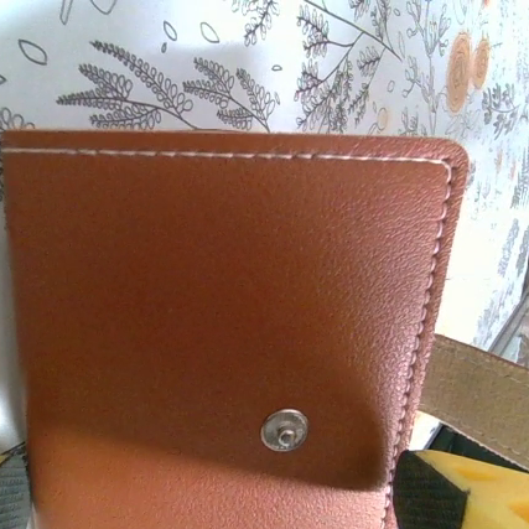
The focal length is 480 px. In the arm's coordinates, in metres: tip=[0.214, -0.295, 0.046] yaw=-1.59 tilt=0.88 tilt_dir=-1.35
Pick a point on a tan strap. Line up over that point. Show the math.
Tan strap: at (517, 411)
Where the gripper would land: (210, 474)
Offset right in the image ~ 0.059 m
Offset up in the image ~ 0.003 m
Image right, in the arm's axes = (cos(yaw), sin(yaw)) = (cos(-1.59), sin(-1.59)) = (-0.019, -1.000)
Image up, in the arm's axes = (-sin(yaw), cos(yaw)) = (1.000, -0.019)
Move = offset right * image right + offset up * image up = 0.059 * (-0.019, -1.000) + 0.003 * (1.000, -0.019) = (0.002, -0.059) m
Target = tip + move = (0.214, -0.295) + (0.002, -0.059) = (0.216, -0.354) m
Length of the move = sqrt(0.002**2 + (-0.059)**2) = 0.059 m
Lined up already (within 0.02 m)? 0.059 >= 0.02, so no
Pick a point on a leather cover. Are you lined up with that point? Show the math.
Leather cover: at (212, 281)
Where the gripper would land: (210, 474)
Offset right in the image ~ -0.001 m
Offset up in the image ~ 0.040 m
Image right, in the arm's axes = (cos(yaw), sin(yaw)) = (cos(-1.59), sin(-1.59)) = (-0.019, -1.000)
Image up, in the arm's axes = (-sin(yaw), cos(yaw)) = (1.000, -0.019)
Move = offset right * image right + offset up * image up = -0.001 * (-0.019, -1.000) + 0.040 * (1.000, -0.019) = (0.040, 0.000) m
Target = tip + move = (0.214, -0.295) + (0.040, 0.000) = (0.254, -0.295) m
Length of the move = sqrt(0.040**2 + 0.000**2) = 0.040 m
Lined up (within 0.02 m)? 0.040 >= 0.02, so no
